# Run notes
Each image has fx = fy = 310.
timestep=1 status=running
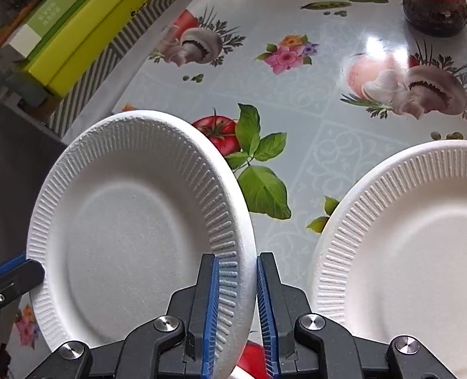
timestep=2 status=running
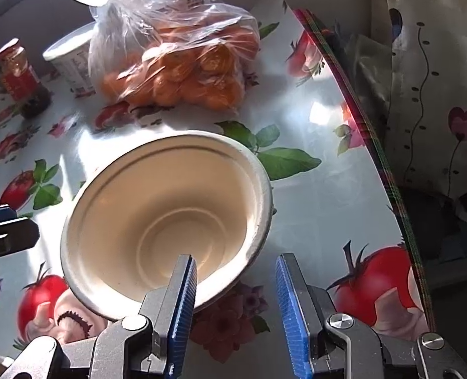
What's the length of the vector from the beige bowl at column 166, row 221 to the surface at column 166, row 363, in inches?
6.1 inches

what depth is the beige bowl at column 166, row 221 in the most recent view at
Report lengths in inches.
8.7 inches

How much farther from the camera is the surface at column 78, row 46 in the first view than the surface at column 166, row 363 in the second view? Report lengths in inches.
11.4 inches

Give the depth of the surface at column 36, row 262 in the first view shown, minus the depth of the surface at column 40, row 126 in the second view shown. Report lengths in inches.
-9.3 inches

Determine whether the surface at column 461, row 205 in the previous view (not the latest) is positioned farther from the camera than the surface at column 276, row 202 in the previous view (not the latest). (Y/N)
N

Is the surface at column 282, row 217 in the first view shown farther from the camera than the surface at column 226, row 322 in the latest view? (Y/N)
Y

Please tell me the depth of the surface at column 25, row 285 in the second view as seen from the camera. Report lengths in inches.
8.7 inches

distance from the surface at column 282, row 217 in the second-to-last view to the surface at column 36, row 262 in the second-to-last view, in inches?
6.8 inches

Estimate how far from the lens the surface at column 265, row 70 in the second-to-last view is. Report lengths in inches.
10.7 inches

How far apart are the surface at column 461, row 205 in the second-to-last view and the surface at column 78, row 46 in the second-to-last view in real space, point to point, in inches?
18.2 inches

